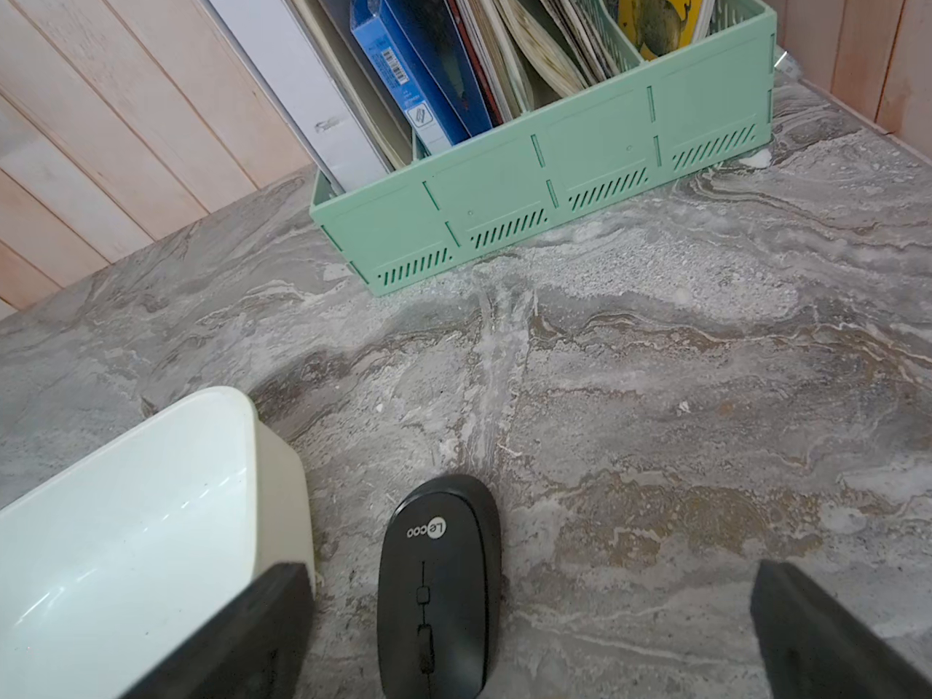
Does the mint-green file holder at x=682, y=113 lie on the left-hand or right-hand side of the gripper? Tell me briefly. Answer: Right for the mint-green file holder.
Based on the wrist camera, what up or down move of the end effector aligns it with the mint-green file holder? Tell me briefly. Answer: About 2 inches up.
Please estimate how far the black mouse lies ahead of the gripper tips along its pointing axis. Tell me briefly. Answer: 4 inches in the pointing direction.
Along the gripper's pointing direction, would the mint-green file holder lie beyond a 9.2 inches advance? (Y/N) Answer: Y
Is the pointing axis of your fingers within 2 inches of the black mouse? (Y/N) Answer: N
